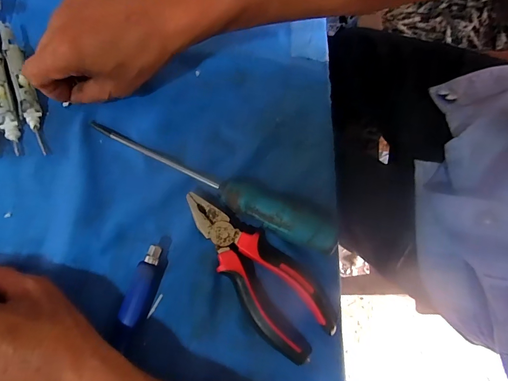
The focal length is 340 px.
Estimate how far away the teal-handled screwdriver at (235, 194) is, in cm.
30.0
